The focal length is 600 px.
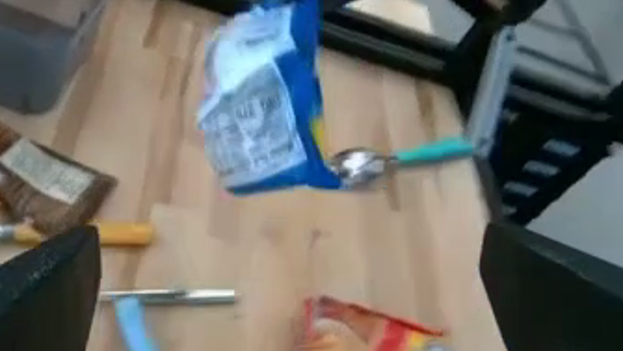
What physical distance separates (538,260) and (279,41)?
213mm

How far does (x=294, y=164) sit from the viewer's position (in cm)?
29.9

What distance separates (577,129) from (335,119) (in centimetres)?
35.1

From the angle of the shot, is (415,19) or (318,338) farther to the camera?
(415,19)

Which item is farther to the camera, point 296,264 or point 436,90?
point 436,90

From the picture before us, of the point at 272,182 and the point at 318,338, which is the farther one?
the point at 318,338

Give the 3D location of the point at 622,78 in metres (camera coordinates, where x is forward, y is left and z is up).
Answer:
(0.795, -0.385, 0.122)

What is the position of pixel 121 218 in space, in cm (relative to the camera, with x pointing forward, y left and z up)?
(43.6, 14.1, -3.2)

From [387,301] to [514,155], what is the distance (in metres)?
0.399

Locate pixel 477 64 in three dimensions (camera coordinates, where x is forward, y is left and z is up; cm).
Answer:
(71.1, -18.7, 12.9)

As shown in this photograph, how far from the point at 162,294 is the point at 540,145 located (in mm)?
568

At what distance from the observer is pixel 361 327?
0.421 metres

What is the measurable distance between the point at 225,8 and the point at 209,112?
0.374 metres

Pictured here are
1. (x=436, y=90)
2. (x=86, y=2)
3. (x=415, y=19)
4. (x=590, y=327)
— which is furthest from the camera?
(x=415, y=19)

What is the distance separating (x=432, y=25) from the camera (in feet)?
2.678

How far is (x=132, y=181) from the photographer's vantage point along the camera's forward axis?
46.1cm

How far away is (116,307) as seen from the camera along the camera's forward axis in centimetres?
38.8

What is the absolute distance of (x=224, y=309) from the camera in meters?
0.425

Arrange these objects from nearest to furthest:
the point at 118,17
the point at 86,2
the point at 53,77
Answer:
the point at 53,77 < the point at 86,2 < the point at 118,17

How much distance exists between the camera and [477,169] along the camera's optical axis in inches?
25.91

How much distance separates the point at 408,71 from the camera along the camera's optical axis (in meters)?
0.725

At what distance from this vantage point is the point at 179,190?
47.6 cm

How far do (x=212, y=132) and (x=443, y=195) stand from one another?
1.122 ft
